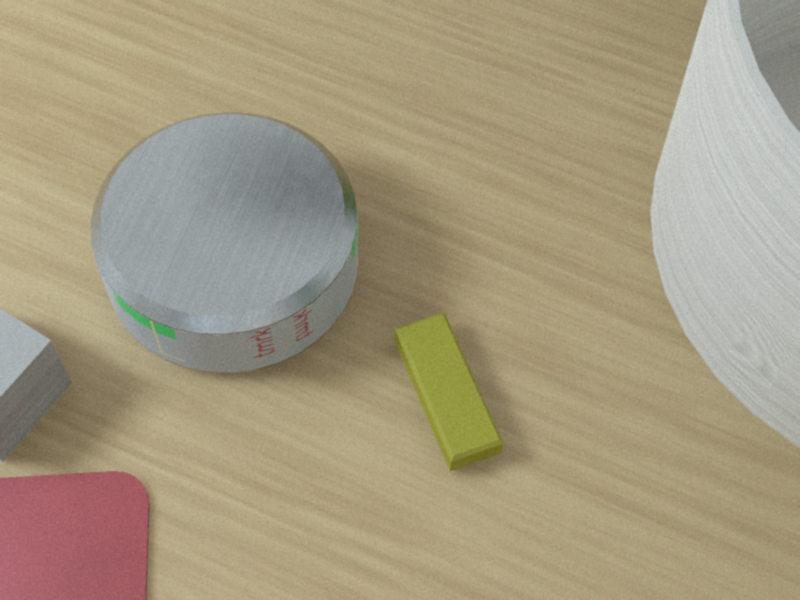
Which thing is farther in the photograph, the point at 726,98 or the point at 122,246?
the point at 122,246

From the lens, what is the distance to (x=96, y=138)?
0.439 meters

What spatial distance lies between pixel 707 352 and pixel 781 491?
0.050m

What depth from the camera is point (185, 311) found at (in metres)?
0.364

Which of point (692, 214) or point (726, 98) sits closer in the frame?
point (726, 98)

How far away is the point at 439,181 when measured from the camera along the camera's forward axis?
0.432m

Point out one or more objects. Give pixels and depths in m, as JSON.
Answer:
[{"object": "block", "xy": [448, 392], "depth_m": 0.379}]

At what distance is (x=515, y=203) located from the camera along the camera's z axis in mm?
428

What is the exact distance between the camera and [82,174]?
43.1 centimetres

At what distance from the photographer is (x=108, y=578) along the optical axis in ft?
1.168

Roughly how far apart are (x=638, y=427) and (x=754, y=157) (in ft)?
0.341

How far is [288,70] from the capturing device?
1.498 ft

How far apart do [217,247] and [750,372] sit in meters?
0.171

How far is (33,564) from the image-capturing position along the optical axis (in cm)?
35.8

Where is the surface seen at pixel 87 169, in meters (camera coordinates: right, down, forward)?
(-0.112, -0.047, 0.432)

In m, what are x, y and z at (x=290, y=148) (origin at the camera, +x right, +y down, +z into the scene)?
(-0.036, -0.050, 0.395)

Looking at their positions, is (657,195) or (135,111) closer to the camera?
(657,195)

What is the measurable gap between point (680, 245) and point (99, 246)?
184mm
